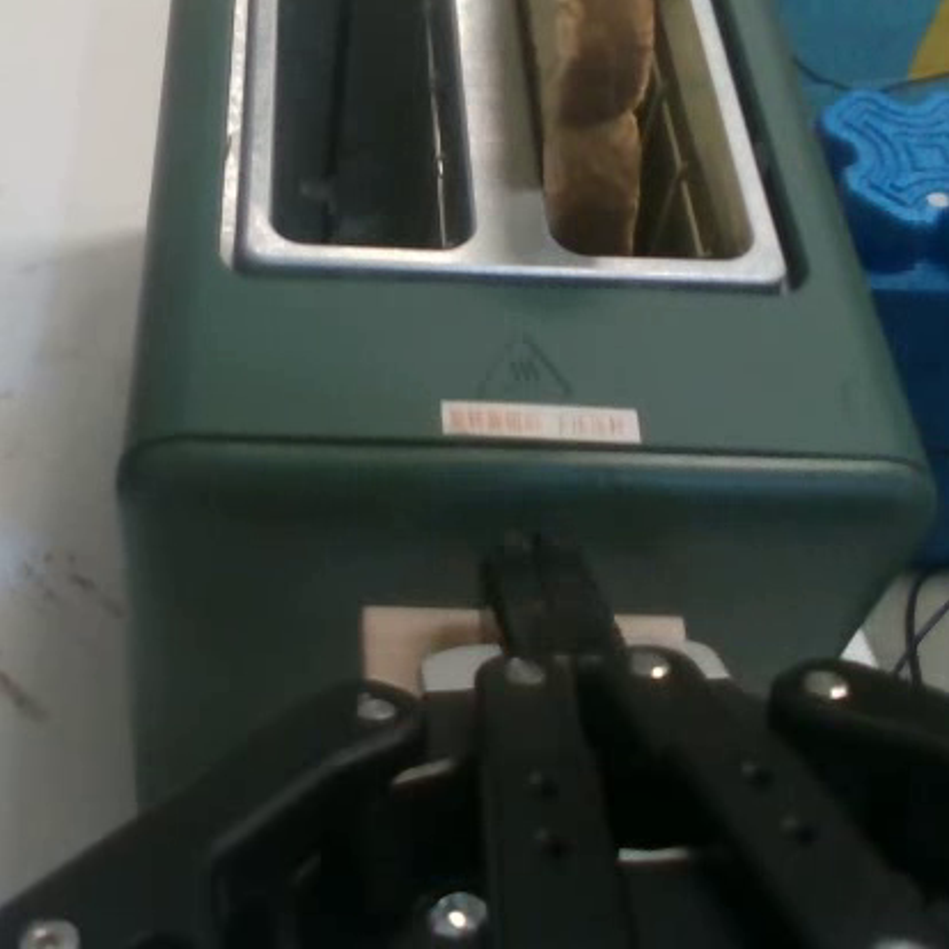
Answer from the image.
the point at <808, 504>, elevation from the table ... 15.0 centimeters
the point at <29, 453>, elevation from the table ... 0.0 centimeters
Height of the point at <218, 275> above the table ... 15.6 centimeters
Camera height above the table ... 31.9 centimeters
